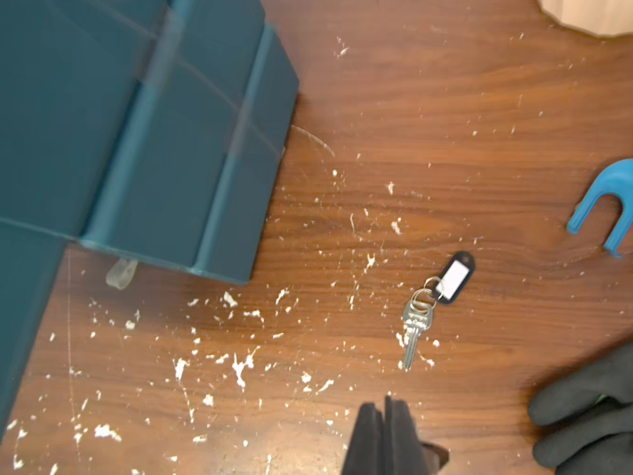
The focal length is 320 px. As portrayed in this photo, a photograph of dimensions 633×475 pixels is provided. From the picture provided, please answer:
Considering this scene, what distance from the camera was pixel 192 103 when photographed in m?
0.217

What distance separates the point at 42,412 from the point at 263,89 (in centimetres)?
34.6

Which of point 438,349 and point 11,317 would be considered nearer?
point 11,317

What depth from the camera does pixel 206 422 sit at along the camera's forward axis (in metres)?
0.292

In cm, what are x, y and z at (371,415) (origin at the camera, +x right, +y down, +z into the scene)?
(1.5, 4.4, 8.2)

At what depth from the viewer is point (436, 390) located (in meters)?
0.247

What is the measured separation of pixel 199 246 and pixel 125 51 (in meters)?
0.115

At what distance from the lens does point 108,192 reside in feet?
0.581

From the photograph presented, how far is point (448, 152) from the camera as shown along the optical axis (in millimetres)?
307

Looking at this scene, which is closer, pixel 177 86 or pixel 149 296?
pixel 177 86

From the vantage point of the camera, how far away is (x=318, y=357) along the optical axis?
28.1 centimetres

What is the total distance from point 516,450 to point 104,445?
0.350 meters

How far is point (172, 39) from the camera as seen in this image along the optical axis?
197 mm

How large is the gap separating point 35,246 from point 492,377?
29.3cm

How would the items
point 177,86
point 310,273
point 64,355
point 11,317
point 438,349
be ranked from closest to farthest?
point 11,317 < point 177,86 < point 438,349 < point 310,273 < point 64,355

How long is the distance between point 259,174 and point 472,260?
206 mm

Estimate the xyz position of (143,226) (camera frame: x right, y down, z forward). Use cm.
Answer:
(-9.5, -0.5, 19.6)

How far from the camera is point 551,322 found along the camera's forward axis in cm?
23.6

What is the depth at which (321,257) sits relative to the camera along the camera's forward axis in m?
0.308

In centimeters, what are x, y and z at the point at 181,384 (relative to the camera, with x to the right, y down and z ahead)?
(-11.9, 12.5, 30.9)

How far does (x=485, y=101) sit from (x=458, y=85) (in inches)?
1.35

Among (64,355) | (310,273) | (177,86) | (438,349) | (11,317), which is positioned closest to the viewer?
(11,317)
